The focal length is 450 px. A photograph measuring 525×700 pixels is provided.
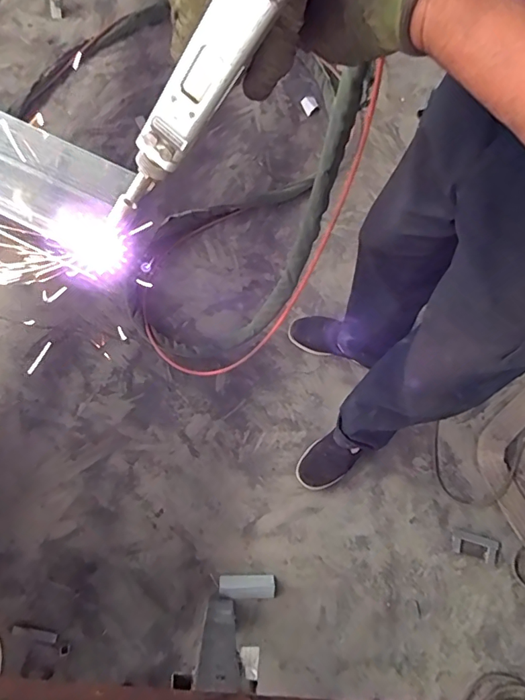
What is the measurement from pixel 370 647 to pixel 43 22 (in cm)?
216.9

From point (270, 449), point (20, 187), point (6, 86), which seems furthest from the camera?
point (6, 86)

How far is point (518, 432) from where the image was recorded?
1.218 metres

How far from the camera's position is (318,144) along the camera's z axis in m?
1.509

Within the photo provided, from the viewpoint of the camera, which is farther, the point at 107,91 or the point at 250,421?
the point at 107,91

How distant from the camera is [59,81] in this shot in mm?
1500

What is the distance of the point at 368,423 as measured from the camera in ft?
3.226

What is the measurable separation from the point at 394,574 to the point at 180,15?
3.858ft

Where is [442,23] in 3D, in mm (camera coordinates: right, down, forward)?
(119, -215, 299)

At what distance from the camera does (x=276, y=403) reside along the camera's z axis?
1222 mm

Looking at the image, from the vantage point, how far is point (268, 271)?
1339 millimetres

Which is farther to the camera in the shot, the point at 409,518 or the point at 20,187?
the point at 409,518

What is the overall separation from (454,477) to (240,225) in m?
0.937

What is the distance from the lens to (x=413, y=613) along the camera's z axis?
1.075 meters

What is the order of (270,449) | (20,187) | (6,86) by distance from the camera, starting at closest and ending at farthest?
(20,187) < (270,449) < (6,86)

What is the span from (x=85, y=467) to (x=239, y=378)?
45.0 centimetres

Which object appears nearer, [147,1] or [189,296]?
[189,296]

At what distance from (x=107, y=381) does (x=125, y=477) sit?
0.254 m

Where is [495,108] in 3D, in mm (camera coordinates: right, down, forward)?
(159, -165, 309)

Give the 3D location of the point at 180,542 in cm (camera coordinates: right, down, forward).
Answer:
(-19.8, 46.4, 109.0)

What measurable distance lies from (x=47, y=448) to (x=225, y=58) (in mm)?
1075

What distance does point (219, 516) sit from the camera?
3.673 ft

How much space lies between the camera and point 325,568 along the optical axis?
110.2cm
